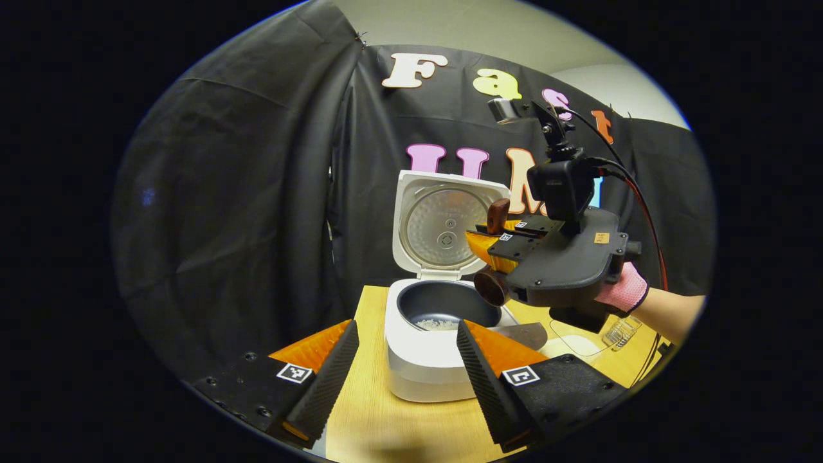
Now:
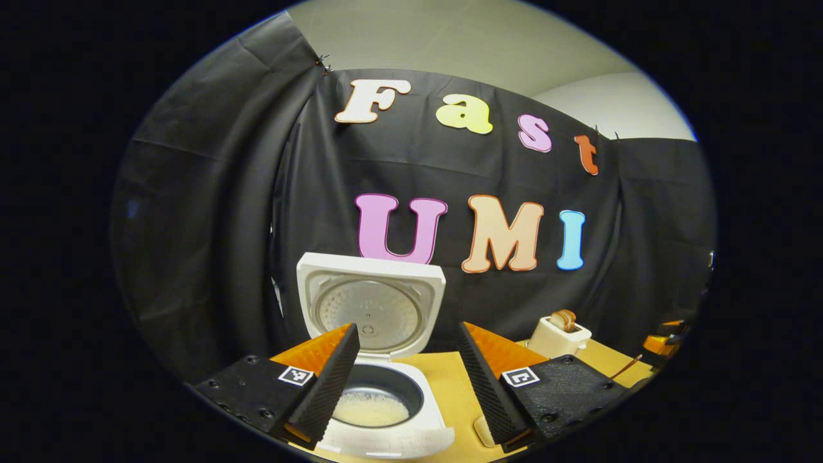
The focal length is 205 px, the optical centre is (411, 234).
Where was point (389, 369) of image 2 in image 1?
[460, 286]
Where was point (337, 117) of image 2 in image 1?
[384, 82]
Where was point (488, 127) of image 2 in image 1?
[518, 96]
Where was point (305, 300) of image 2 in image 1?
[398, 212]
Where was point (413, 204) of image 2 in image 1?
[459, 153]
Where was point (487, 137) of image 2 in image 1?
[518, 104]
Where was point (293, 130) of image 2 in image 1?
[346, 92]
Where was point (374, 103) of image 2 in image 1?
[417, 72]
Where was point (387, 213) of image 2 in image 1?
[436, 159]
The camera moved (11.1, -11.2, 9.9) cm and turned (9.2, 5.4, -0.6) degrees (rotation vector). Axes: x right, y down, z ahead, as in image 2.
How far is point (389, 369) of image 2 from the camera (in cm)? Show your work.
In image 1: (460, 286)
Lens distortion: too large to triangulate
Estimated depth ~ 32.5 cm
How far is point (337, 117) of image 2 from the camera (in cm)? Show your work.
In image 1: (384, 82)
Lens distortion: too large to triangulate
Estimated depth ~ 62.9 cm
